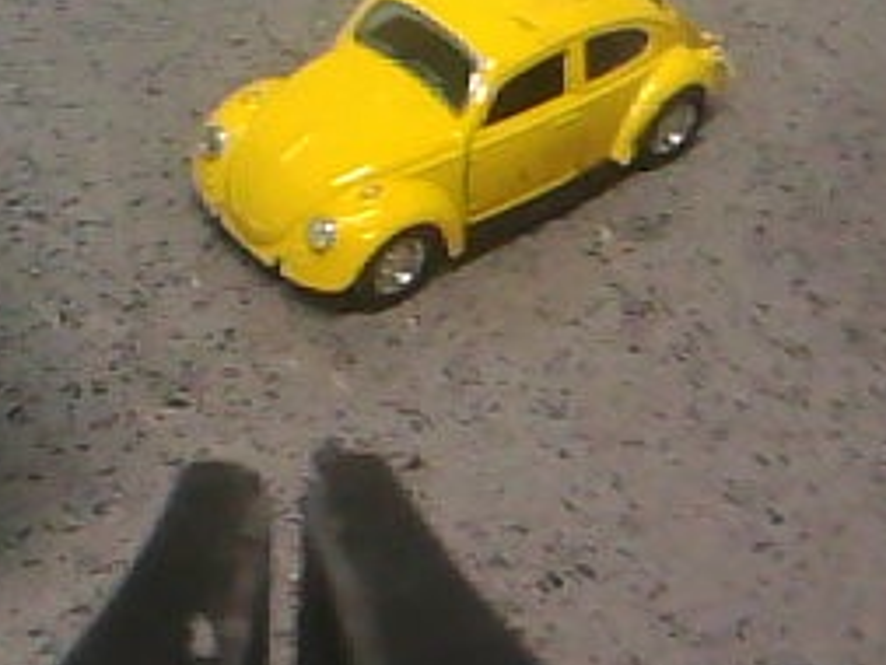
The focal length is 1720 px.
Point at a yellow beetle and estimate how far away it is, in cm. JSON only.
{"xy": [509, 68], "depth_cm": 29.7}
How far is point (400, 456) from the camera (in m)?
0.28
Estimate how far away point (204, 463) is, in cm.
11.0
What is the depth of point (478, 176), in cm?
30.1
